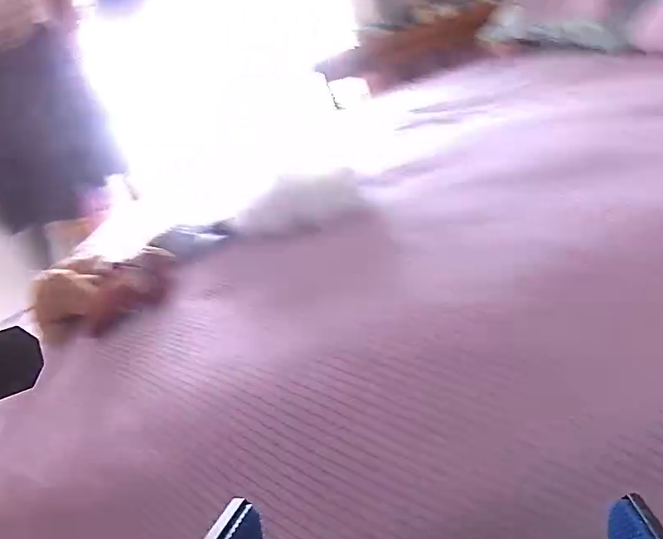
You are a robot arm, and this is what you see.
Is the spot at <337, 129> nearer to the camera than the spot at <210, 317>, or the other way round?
The spot at <210, 317>.

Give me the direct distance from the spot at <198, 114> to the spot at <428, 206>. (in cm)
278.8 centimeters.

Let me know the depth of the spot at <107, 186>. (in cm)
241.6 centimeters.

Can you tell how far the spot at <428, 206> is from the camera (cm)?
35.5 centimeters.

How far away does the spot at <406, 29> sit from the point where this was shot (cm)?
208.3 centimeters.

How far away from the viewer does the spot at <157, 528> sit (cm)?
18.0 centimeters.

